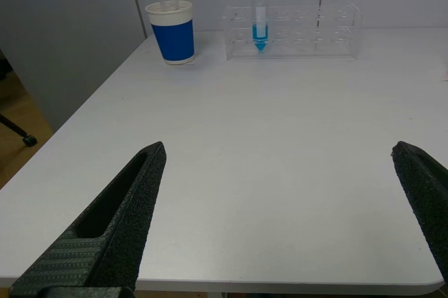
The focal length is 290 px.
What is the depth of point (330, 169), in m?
0.306
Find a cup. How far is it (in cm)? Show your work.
Pixel: (171, 22)
Endpoints: (154, 34), (193, 31)
Size in the image = √((193 − 154)² + (34 − 31)²) = 39 px
Physical size ≈ 6.7 cm
Depth = focal length × physical size / size in the image = 290 × 6.7 / 39 = 49.8 cm
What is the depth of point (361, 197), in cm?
27.4
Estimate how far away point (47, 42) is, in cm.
74.8
